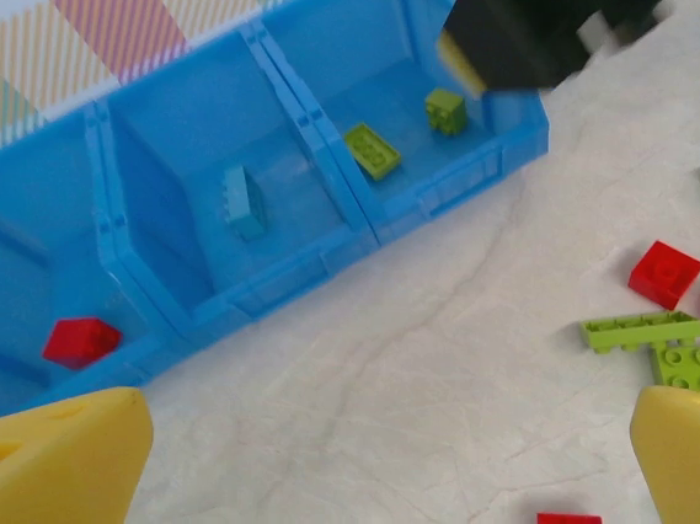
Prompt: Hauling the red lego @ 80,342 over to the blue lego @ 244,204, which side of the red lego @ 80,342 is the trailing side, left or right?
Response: Left

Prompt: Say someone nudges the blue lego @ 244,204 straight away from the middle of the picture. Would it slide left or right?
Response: Left

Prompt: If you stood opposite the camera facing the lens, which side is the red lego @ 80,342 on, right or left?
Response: Right

